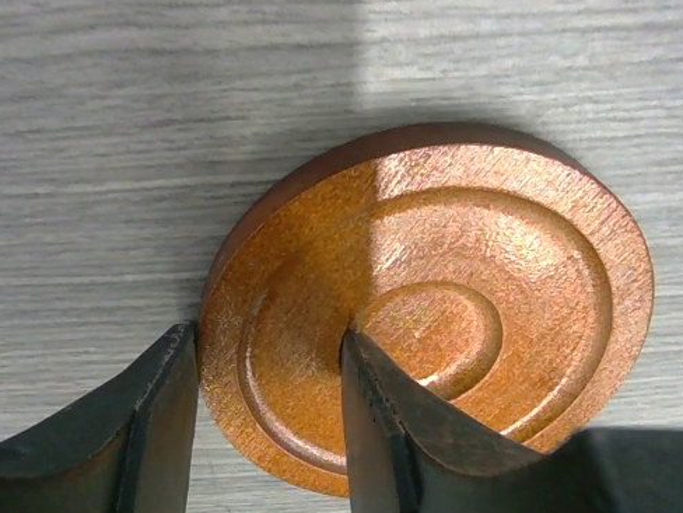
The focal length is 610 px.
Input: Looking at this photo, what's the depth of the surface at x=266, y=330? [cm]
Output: approx. 14.1 centimetres
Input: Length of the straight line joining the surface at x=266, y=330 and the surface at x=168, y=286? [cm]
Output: approx. 2.6 centimetres
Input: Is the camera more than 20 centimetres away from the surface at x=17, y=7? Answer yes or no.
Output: no
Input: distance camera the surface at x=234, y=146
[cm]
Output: approx. 12.7 centimetres
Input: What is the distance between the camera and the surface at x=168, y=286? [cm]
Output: approx. 14.3 centimetres
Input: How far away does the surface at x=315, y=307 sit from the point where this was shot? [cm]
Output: approx. 14.0 centimetres
